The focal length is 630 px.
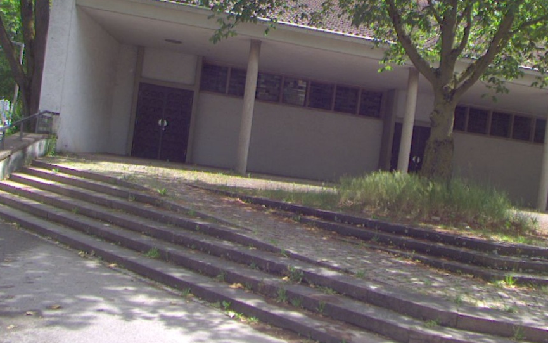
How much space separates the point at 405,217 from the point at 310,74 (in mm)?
12866

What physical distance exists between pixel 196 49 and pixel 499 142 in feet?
40.5

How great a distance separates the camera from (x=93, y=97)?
18.4m

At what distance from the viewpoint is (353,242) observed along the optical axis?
26.7 feet

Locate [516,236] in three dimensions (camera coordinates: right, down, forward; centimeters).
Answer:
(353, 91, 895)

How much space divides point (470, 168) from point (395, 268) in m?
18.2

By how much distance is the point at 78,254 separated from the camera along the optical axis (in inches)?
292

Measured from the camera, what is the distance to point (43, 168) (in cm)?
1316

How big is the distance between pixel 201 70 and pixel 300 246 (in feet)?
48.3

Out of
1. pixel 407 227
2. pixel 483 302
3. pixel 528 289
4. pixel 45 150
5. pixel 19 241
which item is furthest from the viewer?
pixel 45 150

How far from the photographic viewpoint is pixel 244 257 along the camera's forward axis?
22.4 ft

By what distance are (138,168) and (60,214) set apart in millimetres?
5364

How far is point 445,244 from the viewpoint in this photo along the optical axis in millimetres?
7969

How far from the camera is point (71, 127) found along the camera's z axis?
654 inches

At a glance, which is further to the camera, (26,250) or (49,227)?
(49,227)

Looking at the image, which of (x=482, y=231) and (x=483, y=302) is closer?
(x=483, y=302)

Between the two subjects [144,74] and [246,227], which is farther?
[144,74]

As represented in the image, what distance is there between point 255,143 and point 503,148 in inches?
386

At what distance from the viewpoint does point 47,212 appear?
944cm

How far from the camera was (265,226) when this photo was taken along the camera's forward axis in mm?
8551

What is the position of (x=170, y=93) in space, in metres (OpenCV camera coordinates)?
(-3.45, -2.50, 21.04)

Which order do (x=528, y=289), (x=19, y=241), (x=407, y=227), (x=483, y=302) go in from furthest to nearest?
(x=407, y=227) → (x=19, y=241) → (x=528, y=289) → (x=483, y=302)

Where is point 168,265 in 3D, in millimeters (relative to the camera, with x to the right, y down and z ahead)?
(-1163, 1001, 6968)
